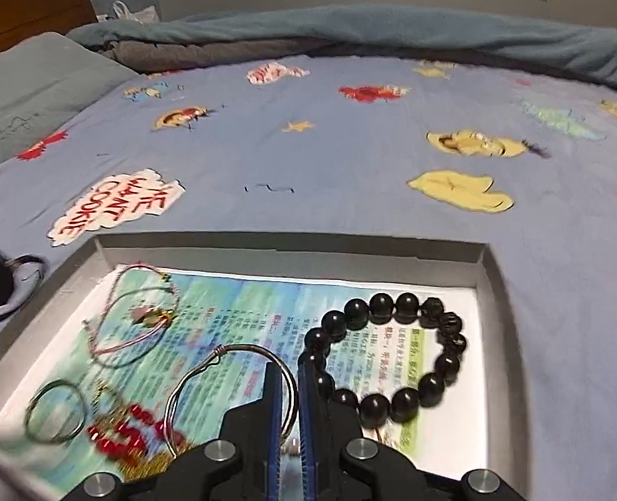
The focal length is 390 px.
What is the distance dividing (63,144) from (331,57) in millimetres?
730

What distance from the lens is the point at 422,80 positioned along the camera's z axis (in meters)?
0.715

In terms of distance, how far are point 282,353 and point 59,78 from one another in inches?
42.63

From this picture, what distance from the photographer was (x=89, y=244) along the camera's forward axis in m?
0.275

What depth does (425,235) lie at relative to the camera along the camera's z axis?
0.284m

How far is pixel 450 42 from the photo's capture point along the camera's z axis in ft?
2.875

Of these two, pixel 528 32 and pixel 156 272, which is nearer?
pixel 156 272

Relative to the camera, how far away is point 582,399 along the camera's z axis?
0.151 m

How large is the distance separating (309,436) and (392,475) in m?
0.023

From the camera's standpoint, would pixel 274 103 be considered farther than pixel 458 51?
No

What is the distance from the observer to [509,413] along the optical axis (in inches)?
5.33

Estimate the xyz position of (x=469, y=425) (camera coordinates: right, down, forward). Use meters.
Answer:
(0.076, 0.079, 0.153)

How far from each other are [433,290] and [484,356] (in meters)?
0.056

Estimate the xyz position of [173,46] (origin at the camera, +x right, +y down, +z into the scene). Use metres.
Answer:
(-0.405, -0.648, 1.030)

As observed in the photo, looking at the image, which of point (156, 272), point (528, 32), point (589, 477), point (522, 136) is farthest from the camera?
point (528, 32)

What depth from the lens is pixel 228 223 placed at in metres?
0.329

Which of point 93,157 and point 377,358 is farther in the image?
point 93,157

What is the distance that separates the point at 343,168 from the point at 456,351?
256 millimetres

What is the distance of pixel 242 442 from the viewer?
0.081 m

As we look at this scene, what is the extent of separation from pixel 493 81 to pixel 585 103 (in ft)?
0.704

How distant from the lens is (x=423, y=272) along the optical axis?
0.226 m

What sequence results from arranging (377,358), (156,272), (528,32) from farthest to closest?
(528,32) > (156,272) > (377,358)

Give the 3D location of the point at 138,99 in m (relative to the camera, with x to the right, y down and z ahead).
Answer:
(-0.386, -0.357, 0.782)
